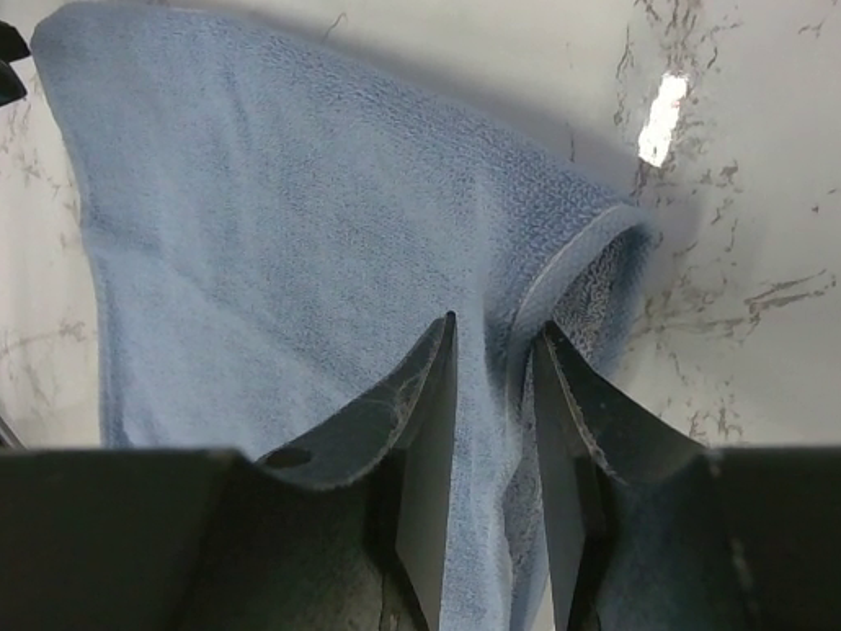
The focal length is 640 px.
Along the gripper's pointing direction, how far is the fingertip plane from the blue towel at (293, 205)? Reply in plain English.
In the pointing direction, the distance still to close between the jaws and the blue towel is 6.7 centimetres.
Is the blue towel located on the left relative to the gripper in this image?
yes
